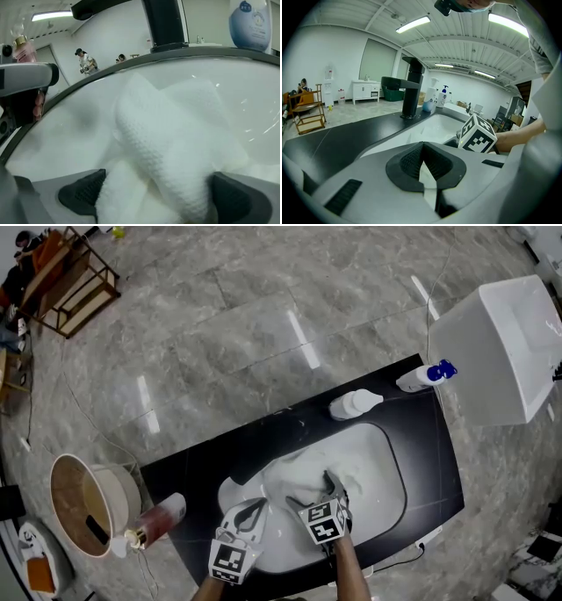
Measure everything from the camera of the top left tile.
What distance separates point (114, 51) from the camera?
Depth: 3.11m.
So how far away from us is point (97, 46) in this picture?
3.15m.
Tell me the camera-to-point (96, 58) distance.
Roughly 3.44m from the viewpoint.
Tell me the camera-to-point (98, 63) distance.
I'd say 3.54m.
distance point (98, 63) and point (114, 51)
My estimate is 0.84m.
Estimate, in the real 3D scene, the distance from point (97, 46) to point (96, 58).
Roughly 0.46m.
